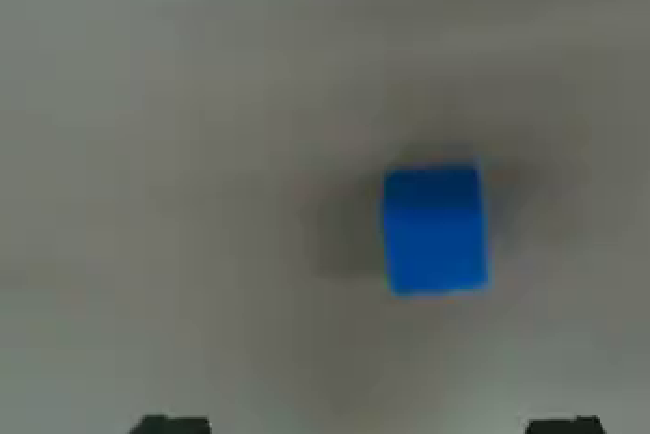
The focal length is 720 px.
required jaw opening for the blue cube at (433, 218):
4.8 cm
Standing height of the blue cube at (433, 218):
5.3 cm
